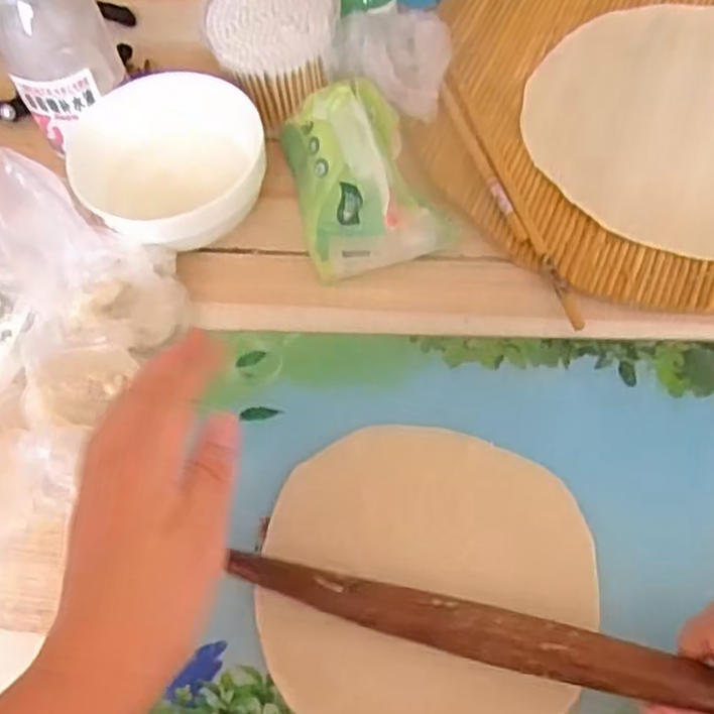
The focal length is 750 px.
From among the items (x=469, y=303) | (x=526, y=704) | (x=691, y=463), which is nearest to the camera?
(x=526, y=704)

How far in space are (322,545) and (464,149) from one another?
28.0cm

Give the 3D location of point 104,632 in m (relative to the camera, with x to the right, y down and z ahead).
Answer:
(-0.090, 0.099, 0.268)

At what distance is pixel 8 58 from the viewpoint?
454 millimetres

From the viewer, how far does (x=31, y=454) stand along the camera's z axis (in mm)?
419

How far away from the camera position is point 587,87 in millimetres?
532

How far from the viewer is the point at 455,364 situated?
45.2 centimetres

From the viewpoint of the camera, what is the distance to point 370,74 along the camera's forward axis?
1.652ft

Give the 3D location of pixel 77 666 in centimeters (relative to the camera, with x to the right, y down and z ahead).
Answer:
(-9.9, 10.9, 26.5)

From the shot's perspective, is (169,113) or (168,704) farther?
(169,113)

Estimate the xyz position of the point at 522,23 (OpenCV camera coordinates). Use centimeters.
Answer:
(12.5, -25.1, 56.6)

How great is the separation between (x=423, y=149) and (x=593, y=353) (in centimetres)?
18.4

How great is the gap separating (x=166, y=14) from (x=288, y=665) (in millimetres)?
514

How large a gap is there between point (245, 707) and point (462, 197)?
0.331 meters

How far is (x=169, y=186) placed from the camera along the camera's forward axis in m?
0.536

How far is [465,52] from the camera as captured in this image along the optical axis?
55.3 centimetres

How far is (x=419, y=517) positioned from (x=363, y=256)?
0.162 meters

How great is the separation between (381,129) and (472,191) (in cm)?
7.4

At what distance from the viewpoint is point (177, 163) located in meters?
0.537

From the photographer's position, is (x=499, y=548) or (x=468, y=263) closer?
(x=499, y=548)

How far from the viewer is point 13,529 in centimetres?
39.8

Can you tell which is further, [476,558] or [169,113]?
[169,113]

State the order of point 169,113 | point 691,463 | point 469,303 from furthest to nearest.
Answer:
point 169,113, point 469,303, point 691,463
